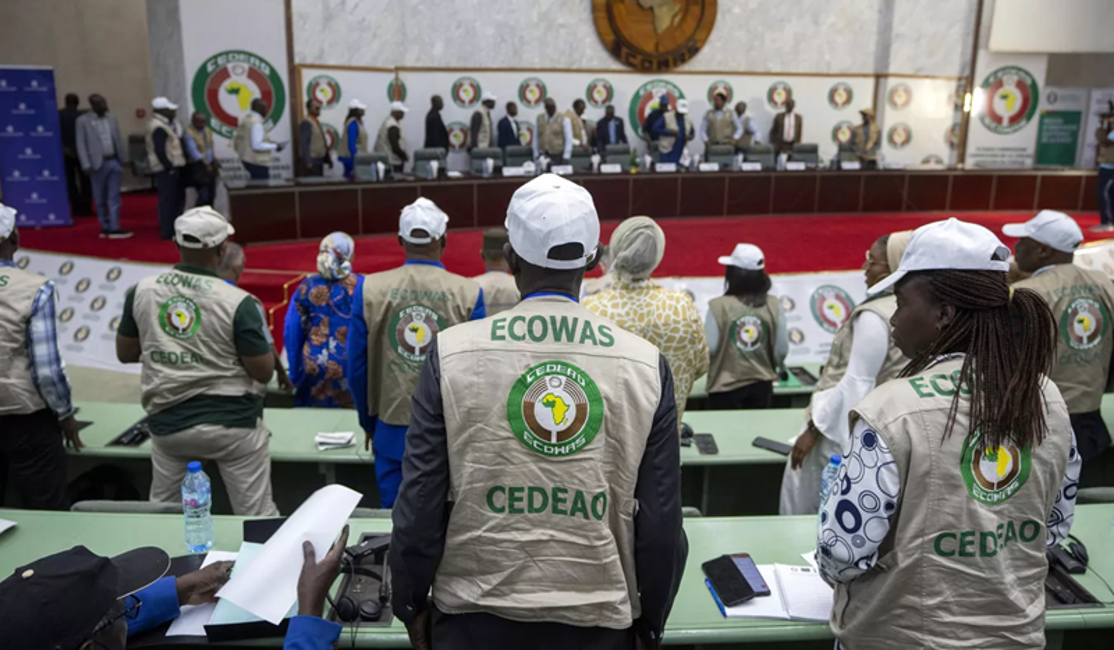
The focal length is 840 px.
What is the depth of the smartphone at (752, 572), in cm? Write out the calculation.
Edge pixels: (737, 553), (766, 595)
Real size across the view ≈ 13.0 cm
Apparent size = √((766 − 737)² + (595 − 553)²) = 51 px
Depth = focal length × real size / apparent size = 840 × 13.0 / 51 = 214.1 cm
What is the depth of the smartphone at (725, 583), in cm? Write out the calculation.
Edge pixels: (714, 558), (740, 604)
Real size across the view ≈ 13.2 cm
Apparent size = √((740 − 714)² + (604 − 558)²) = 53 px
Depth = focal length × real size / apparent size = 840 × 13.2 / 53 = 209.2 cm
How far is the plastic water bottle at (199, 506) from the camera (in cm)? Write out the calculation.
Edge pixels: (195, 460), (200, 553)
Real size across the view ≈ 25.2 cm
Apparent size = √((200 − 195)² + (553 − 460)²) = 93 px
Depth = focal length × real size / apparent size = 840 × 25.2 / 93 = 227.6 cm
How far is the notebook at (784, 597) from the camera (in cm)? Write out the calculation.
Edge pixels: (714, 598), (832, 604)
Real size across the view ≈ 28.6 cm
Apparent size = √((832 − 714)² + (604 − 598)²) = 118 px
Depth = focal length × real size / apparent size = 840 × 28.6 / 118 = 203.6 cm
